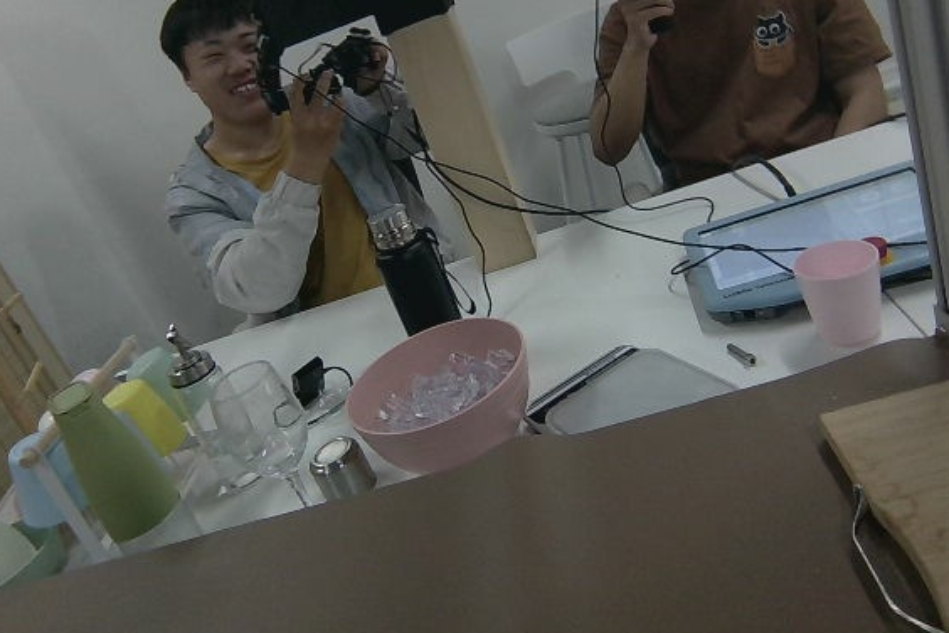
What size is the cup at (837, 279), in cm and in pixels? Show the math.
True span ~ 10.2 cm
Opposite edges: (835, 242), (841, 346)
Span in pixels = sqrt((841 - 835)**2 + (346 - 242)**2) = 104 px
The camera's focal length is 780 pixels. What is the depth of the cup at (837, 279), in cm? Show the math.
Depth = focal length * true span / span in pixels = 780 * 10.2 / 104 = 76.5 cm
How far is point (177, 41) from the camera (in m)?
1.461
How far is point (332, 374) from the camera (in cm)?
108.6
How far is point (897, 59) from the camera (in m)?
0.480
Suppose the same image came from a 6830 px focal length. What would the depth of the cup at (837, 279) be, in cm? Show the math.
Depth = focal length * true span / span in pixels = 6830 * 10.2 / 104 = 669.9 cm
